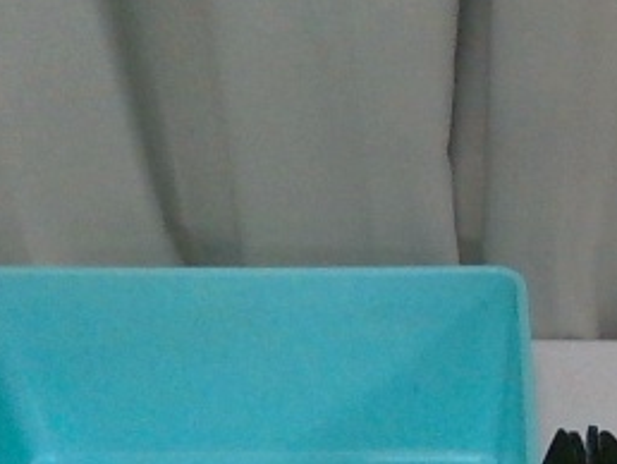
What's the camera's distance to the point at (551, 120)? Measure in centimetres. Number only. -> 43.3
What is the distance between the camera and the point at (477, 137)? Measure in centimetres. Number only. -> 45.2
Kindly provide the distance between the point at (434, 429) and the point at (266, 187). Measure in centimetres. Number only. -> 14.3
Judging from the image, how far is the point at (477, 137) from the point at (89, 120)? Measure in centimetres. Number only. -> 18.2
